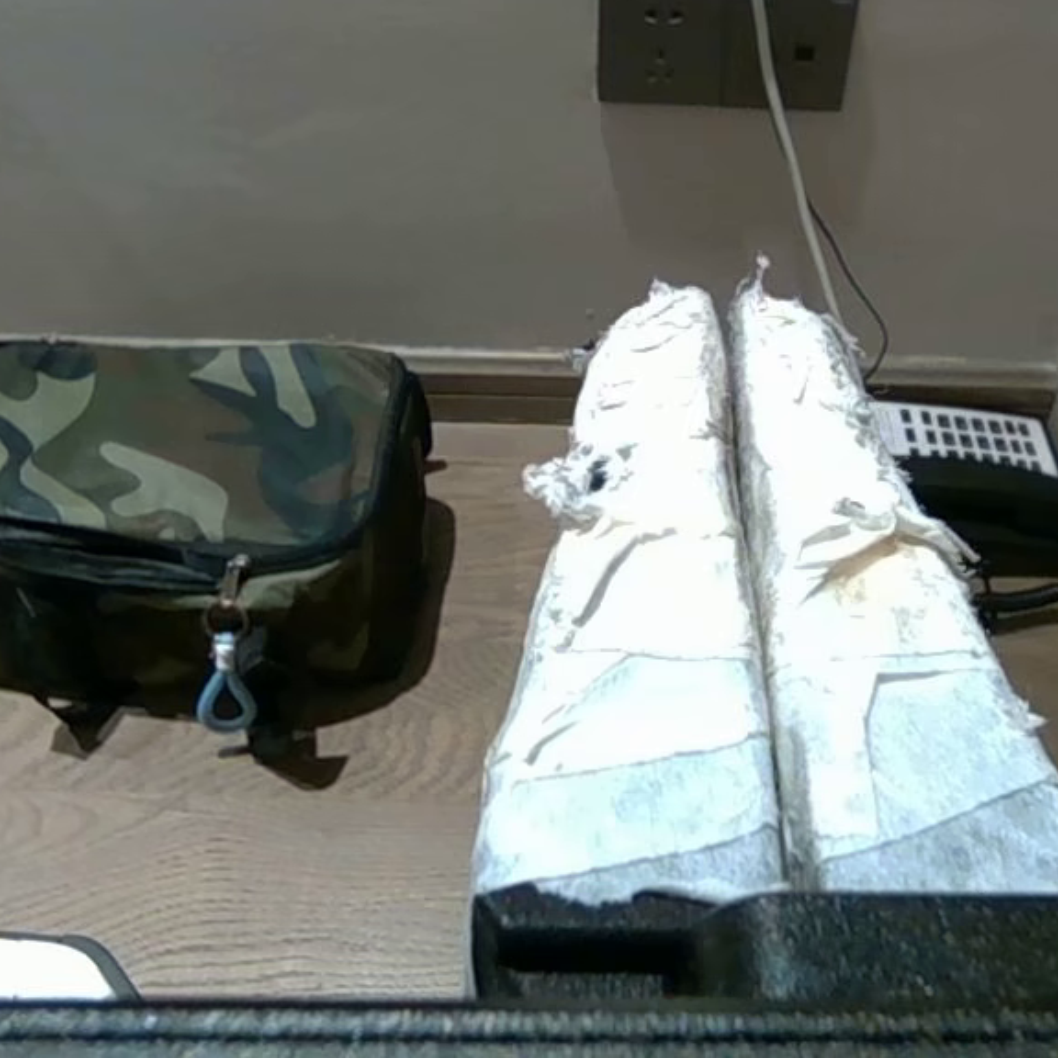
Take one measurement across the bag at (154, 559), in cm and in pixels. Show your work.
Actual size ~ 26.1 cm
Edge pixels: (153, 710), (157, 347)
Apparent size = sqrt((157 - 153)**2 + (710 - 347)**2) = 363 px
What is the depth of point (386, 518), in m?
0.795
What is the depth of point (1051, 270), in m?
0.960
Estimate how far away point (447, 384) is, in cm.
103.7
